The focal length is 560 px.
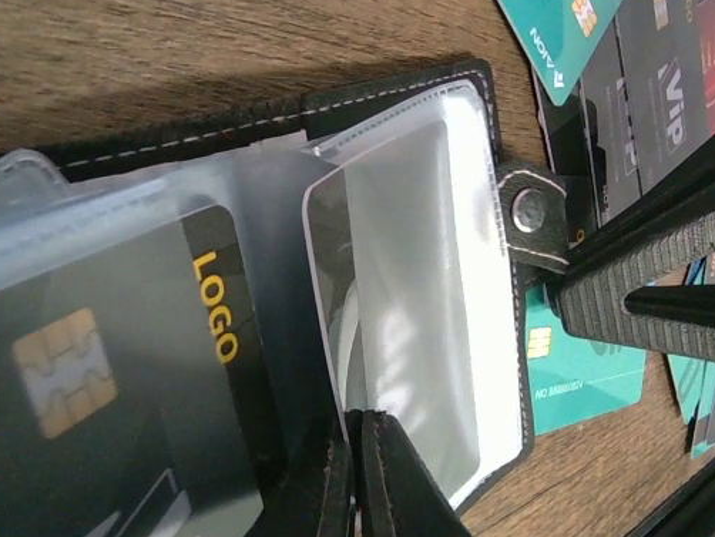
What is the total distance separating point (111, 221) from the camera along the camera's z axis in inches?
2.77

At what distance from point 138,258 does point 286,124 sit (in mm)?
36

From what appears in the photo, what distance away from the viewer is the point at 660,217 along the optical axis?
13.5cm

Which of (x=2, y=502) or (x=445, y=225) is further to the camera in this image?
(x=445, y=225)

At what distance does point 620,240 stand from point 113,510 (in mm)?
125

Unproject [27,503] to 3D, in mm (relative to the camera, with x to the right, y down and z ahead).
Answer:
(-38, 27, 64)

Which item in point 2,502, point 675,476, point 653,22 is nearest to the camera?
point 2,502

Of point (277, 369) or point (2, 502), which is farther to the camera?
point (277, 369)

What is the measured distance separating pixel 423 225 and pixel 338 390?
0.034 m

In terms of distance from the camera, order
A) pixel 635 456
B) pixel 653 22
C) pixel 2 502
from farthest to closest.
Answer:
pixel 635 456, pixel 653 22, pixel 2 502

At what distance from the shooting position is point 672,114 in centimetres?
19.0

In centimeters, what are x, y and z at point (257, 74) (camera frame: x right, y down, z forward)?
(-1.6, -3.2, 9.0)

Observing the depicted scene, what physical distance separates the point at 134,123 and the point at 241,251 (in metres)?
0.024

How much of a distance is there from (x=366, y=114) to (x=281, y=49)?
20 mm

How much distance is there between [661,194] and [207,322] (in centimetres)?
11.9

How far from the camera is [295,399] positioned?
88 mm

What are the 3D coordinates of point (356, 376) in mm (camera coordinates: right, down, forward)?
(0, 18, 95)

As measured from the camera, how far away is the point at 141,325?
0.233 ft

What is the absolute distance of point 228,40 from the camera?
3.38 inches

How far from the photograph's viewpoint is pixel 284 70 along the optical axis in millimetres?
93

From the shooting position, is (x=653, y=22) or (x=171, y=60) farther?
(x=653, y=22)

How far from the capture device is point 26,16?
0.223 feet

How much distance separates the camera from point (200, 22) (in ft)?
0.271
